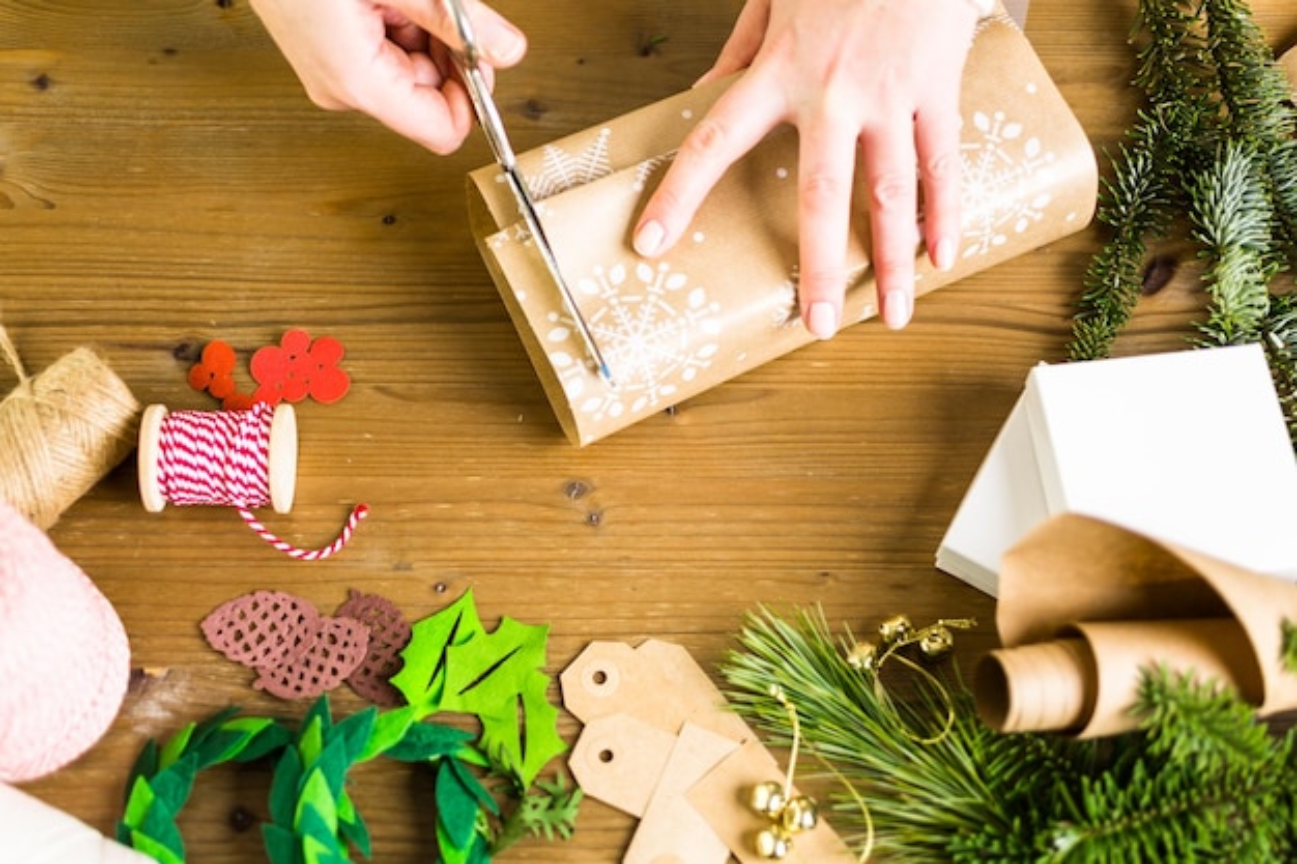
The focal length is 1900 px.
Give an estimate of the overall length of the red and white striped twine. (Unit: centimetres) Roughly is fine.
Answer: 11
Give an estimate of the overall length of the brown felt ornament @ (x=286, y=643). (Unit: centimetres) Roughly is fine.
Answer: 8
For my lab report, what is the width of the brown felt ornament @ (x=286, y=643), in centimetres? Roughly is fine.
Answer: 5
